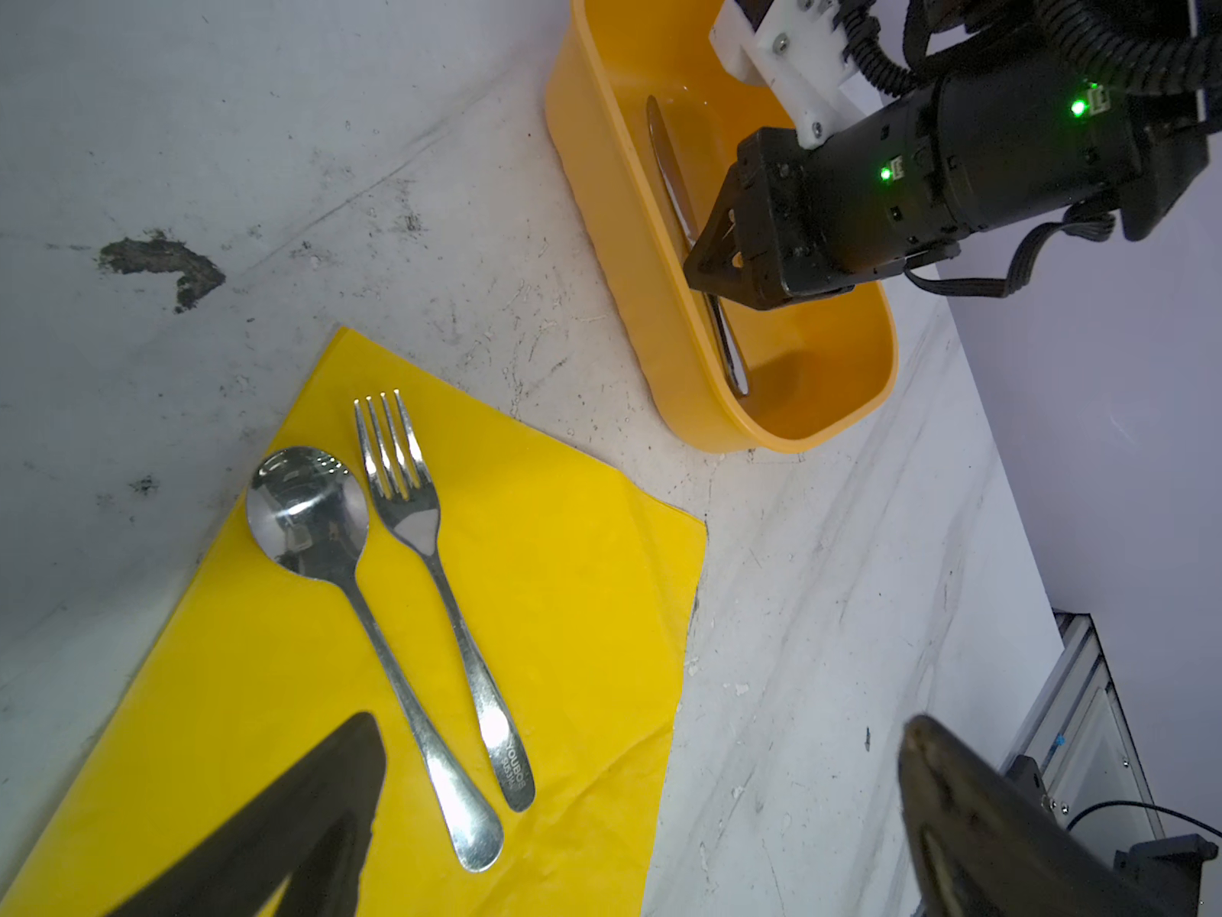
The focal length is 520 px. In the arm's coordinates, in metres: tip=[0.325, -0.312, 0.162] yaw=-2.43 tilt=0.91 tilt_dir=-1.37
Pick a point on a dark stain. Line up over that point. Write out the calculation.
Dark stain: at (159, 256)
Where the gripper would land: (455, 681)
Gap right in the image: about -0.117 m
Gap up in the image: about 0.137 m
Image right, in the arm's axes = (cos(yaw), sin(yaw)) = (cos(-2.43), sin(-2.43)) = (-0.757, -0.653)
Image up, in the arm's axes = (-sin(yaw), cos(yaw)) = (0.653, -0.757)
Move = gap right * image right + gap up * image up = -0.117 * (-0.757, -0.653) + 0.137 * (0.653, -0.757) = (0.178, -0.027) m
Goal = tip + move = (0.325, -0.312) + (0.178, -0.027) = (0.503, -0.339) m
Distance to move = sqrt(0.178^2 + (-0.027)^2) = 0.180 m
Lined up to begin with (within 0.02 m)? 0.180 >= 0.02, so no
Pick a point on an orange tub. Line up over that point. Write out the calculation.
Orange tub: at (821, 354)
Where the gripper would land: (455, 681)
Gap right in the image: about 0.215 m
Gap up in the image: about 0.182 m
Image right, in the arm's axes = (cos(yaw), sin(yaw)) = (cos(-2.43), sin(-2.43)) = (-0.757, -0.653)
Image up, in the arm's axes = (-sin(yaw), cos(yaw)) = (0.653, -0.757)
Move = gap right * image right + gap up * image up = 0.215 * (-0.757, -0.653) + 0.182 * (0.653, -0.757) = (-0.044, -0.278) m
Goal = tip + move = (0.325, -0.312) + (-0.044, -0.278) = (0.281, -0.590) m
Distance to move = sqrt((-0.044)^2 + (-0.278)^2) = 0.281 m
Lined up to begin with (within 0.02 m)? 0.281 >= 0.02, so no
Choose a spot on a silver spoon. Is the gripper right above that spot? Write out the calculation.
Silver spoon: at (306, 501)
Where the gripper would land: (455, 681)
Gap right in the image: about -0.060 m
Gap up in the image: about 0.059 m
Image right, in the arm's axes = (cos(yaw), sin(yaw)) = (cos(-2.43), sin(-2.43)) = (-0.757, -0.653)
Image up, in the arm's axes = (-sin(yaw), cos(yaw)) = (0.653, -0.757)
Move = gap right * image right + gap up * image up = -0.060 * (-0.757, -0.653) + 0.059 * (0.653, -0.757) = (0.084, -0.005) m
Goal = tip + move = (0.325, -0.312) + (0.084, -0.005) = (0.409, -0.317) m
Distance to move = sqrt(0.084^2 + (-0.005)^2) = 0.084 m
Lined up (within 0.02 m)? 0.084 >= 0.02, so no
